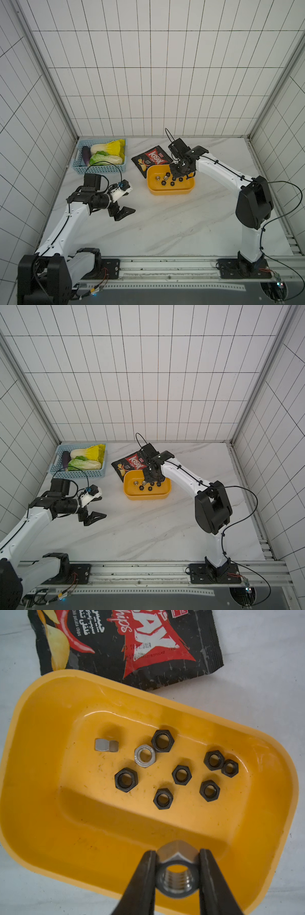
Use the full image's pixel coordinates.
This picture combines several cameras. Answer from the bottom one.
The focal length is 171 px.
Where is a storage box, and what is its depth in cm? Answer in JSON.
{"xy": [32, 821], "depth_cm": 16.9}
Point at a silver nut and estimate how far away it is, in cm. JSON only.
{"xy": [176, 876], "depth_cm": 9.0}
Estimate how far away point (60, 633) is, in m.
0.186
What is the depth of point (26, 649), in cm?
19.8
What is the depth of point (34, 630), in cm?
19.5
